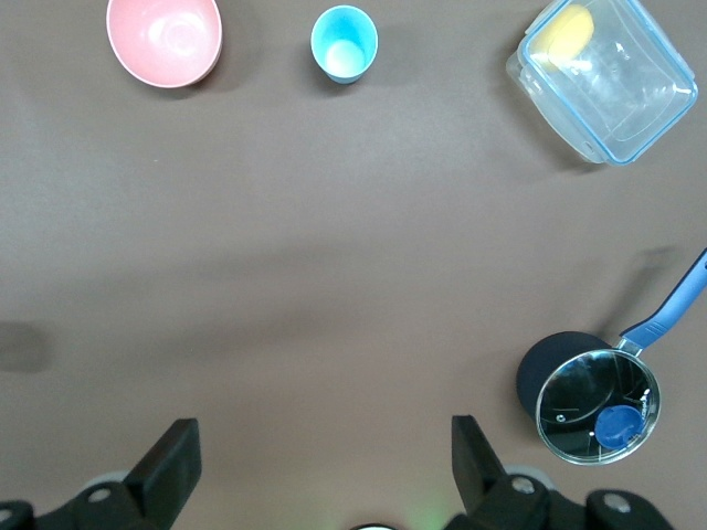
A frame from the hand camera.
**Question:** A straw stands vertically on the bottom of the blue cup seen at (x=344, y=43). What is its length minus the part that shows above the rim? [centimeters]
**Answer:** 5.6

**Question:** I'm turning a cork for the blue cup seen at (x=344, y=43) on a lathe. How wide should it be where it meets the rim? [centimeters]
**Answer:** 7.1

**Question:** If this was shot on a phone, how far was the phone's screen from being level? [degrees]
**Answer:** 11

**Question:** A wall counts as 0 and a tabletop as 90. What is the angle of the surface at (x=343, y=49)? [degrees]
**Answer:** 85

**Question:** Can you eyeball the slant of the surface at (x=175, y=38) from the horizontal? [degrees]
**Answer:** 2

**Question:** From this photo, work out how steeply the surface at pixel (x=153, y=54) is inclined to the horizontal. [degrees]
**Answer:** 22

